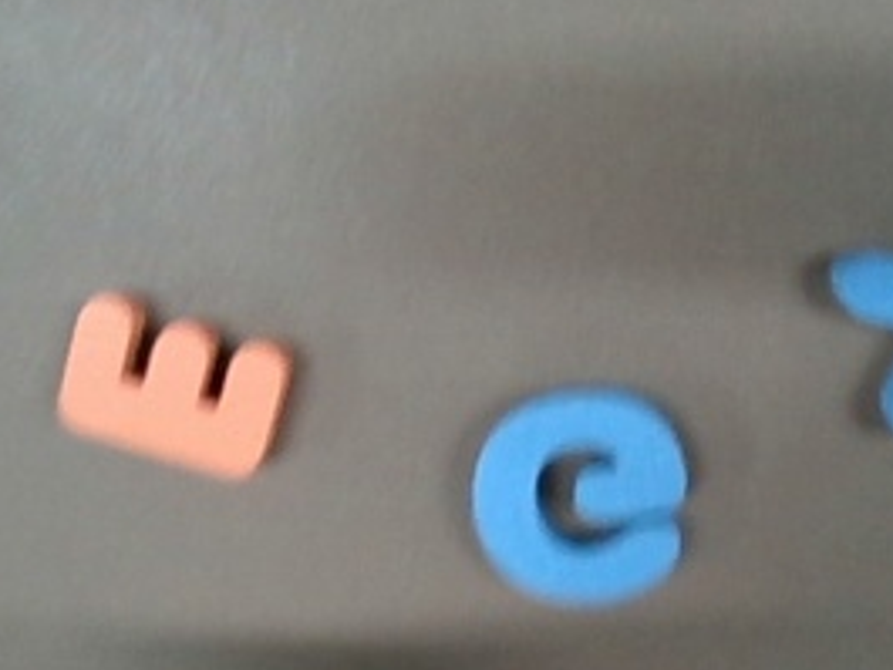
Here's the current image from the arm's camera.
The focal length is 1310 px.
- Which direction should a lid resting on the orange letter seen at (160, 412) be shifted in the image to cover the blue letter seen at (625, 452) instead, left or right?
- right
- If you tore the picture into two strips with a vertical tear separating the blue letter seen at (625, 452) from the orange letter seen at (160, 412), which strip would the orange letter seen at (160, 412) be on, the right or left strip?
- left
